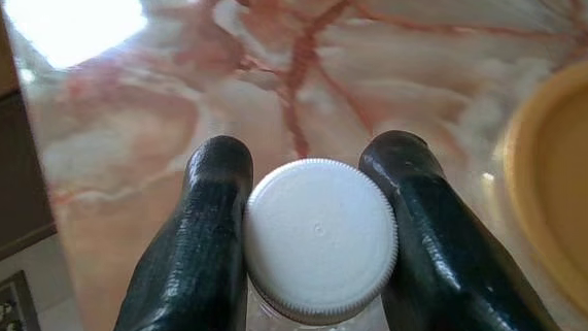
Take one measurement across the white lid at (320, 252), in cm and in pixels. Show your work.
Actual span ≈ 3.0 cm
Endpoints: (320, 159), (320, 324)
Apparent span = 324 − 159 = 165 px
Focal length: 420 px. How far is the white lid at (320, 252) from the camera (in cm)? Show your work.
Distance from the camera = focal length × actual span ÷ apparent span = 420 × 3.0 ÷ 165 = 7.6 cm
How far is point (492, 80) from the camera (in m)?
0.247
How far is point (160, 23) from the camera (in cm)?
28.2
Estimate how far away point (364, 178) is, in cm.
8.0
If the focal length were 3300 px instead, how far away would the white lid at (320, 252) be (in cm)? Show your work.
Distance from the camera = focal length × actual span ÷ apparent span = 3300 × 3.0 ÷ 165 = 60.0 cm
